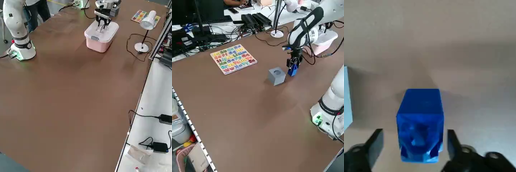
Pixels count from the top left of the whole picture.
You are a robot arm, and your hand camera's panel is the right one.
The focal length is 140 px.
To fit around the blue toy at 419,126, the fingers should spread 4.1 centimetres.
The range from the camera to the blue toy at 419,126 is 12.3 centimetres.
